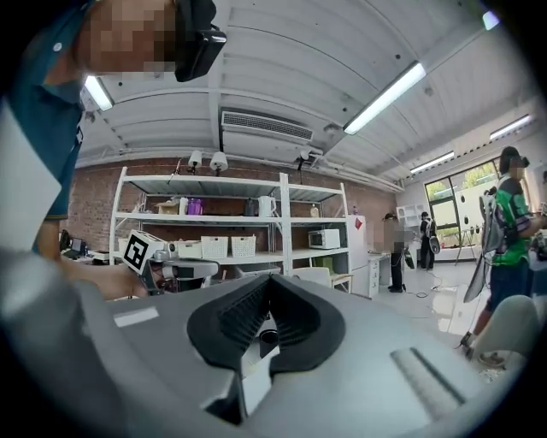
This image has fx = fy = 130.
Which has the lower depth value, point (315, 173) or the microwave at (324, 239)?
microwave at (324, 239)
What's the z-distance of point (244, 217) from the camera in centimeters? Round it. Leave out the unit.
130
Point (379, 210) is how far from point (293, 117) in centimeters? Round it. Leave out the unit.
337
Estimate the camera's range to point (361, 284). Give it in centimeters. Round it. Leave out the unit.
176
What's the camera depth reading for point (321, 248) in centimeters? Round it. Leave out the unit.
167
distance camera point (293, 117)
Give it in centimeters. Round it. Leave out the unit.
160
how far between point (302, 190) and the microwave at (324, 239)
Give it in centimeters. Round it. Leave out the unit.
71
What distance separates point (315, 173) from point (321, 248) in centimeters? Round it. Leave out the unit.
162
